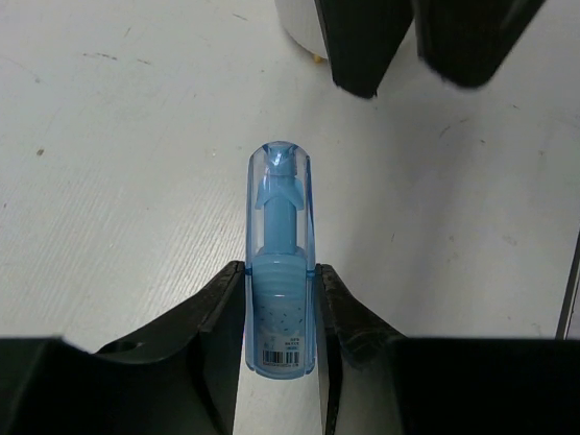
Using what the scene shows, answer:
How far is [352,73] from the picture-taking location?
0.122 metres

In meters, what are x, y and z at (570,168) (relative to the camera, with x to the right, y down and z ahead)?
(0.263, -0.046, 0.378)

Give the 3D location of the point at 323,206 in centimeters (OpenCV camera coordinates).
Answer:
(3.0, -1.0, 36.5)

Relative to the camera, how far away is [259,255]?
0.457ft

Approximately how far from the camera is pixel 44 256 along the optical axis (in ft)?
1.147

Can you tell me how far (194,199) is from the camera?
36.4 centimetres

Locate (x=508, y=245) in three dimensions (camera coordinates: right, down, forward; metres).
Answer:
(0.194, 0.025, 0.358)

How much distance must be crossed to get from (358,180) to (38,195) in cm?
28.5

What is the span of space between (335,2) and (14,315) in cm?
35.7

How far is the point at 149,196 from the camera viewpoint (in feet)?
1.195

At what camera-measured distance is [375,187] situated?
0.370m

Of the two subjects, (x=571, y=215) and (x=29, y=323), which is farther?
(x=571, y=215)

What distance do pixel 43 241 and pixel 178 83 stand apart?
18.7 cm

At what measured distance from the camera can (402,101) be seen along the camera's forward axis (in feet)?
1.285

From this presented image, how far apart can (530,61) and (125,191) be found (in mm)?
411

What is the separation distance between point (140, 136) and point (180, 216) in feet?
0.285

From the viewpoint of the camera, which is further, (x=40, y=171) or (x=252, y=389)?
(x=40, y=171)

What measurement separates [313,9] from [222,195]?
0.555 ft

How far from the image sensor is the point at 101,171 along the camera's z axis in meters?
0.370

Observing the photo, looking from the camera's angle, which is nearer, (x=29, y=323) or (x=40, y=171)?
(x=29, y=323)

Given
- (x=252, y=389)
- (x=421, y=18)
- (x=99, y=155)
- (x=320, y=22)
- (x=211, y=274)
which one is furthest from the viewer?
(x=99, y=155)

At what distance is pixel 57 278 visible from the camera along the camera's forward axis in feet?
1.133

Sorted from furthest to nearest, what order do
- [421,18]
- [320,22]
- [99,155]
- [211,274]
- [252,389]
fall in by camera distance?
[99,155]
[211,274]
[252,389]
[320,22]
[421,18]
